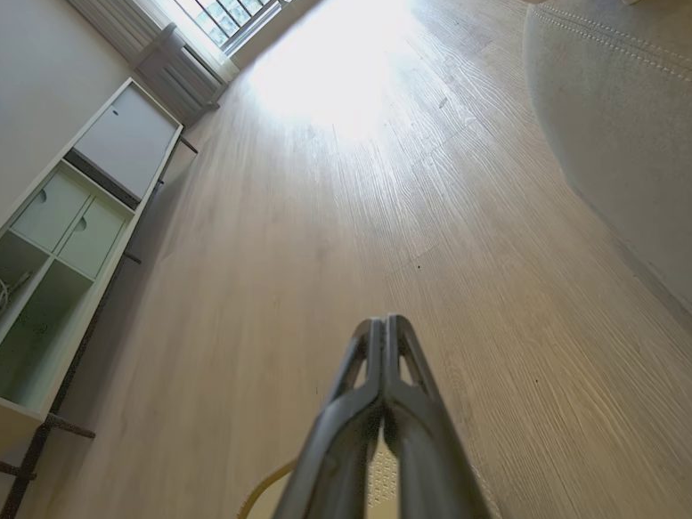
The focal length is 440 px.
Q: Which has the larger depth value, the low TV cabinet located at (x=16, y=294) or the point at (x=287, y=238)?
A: the low TV cabinet located at (x=16, y=294)
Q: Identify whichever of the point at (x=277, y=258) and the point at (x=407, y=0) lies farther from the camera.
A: the point at (x=407, y=0)
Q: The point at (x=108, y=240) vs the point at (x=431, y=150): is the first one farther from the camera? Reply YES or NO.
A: YES
